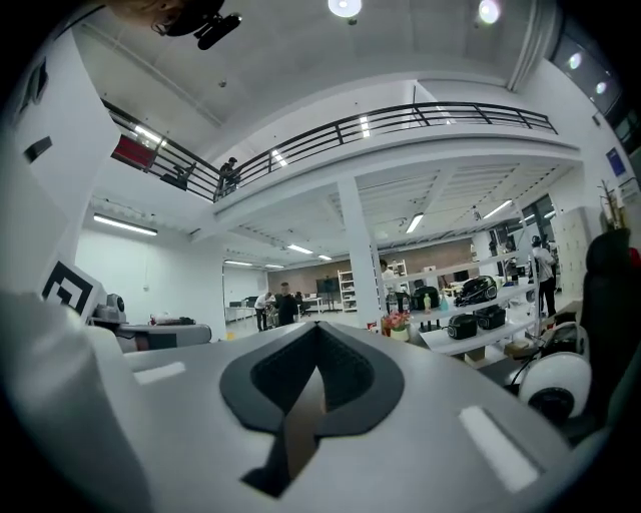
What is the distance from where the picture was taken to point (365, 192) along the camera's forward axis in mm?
2298

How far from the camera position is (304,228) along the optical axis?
11.642 feet

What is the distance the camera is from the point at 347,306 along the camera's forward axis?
5454 mm

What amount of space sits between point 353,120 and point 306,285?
515.6 cm

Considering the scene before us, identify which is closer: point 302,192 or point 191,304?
point 302,192

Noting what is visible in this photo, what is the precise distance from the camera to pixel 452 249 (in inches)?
172.36

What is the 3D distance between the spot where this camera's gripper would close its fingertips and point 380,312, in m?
1.397

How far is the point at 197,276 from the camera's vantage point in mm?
2892

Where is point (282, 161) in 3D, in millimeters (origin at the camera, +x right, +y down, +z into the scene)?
(-613, -1504, 2270)

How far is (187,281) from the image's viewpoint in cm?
263.4

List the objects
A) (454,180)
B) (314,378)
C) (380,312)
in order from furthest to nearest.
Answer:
(454,180) → (380,312) → (314,378)

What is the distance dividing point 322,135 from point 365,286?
7.371 feet

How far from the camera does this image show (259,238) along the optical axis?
3461mm

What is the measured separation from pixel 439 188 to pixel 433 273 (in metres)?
1.610

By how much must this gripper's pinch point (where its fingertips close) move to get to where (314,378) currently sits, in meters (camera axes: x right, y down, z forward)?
(-0.015, 0.538, 0.477)

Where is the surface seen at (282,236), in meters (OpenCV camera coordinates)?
(-0.978, -0.396, 3.938)

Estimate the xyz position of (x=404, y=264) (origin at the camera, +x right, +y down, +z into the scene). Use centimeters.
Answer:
(303.2, 43.9, 500.1)

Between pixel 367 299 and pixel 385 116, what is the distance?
2.608m

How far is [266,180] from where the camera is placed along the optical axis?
1.850m

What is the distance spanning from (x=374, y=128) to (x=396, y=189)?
101.6 cm

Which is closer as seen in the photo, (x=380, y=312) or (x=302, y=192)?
(x=380, y=312)

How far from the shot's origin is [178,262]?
2506 millimetres

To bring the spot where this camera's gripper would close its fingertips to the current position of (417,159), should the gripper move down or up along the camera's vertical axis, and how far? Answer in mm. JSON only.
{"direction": "up", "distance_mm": 1048}

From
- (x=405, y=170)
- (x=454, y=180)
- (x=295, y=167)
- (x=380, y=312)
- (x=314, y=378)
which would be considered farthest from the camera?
(x=454, y=180)

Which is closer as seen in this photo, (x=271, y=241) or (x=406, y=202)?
(x=406, y=202)

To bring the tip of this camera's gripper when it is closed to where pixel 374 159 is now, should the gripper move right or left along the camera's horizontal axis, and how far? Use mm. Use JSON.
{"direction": "right", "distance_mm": 615}

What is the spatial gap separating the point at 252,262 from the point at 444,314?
5202mm
